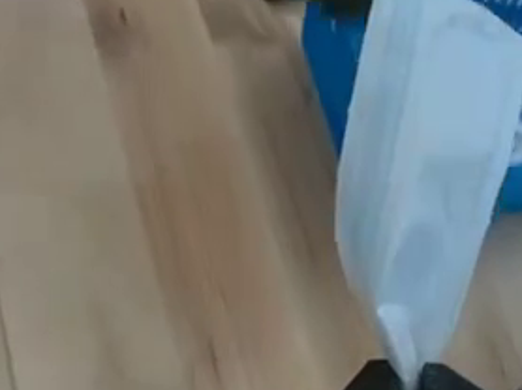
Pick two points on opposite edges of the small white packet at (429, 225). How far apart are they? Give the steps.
Physical span ~ 2.6 cm
Opposite edges: (336, 206), (483, 237)
Span in pixels = sqrt((483 - 336)**2 + (237 - 206)**2) = 150 px
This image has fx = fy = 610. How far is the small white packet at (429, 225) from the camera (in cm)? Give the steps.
Depth = focal length * physical span / span in pixels = 610 * 2.6 / 150 = 10.6 cm
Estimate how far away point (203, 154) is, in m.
0.212
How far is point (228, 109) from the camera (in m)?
0.225
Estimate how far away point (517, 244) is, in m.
0.257
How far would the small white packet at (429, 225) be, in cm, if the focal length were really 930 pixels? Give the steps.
Depth = focal length * physical span / span in pixels = 930 * 2.6 / 150 = 16.1 cm
